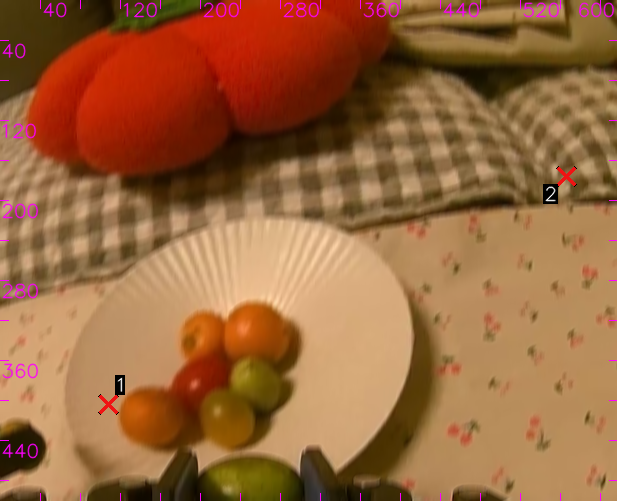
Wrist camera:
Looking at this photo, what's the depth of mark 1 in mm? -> 271 millimeters
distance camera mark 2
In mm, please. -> 362 millimeters
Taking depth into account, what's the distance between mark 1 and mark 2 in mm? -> 384 millimeters
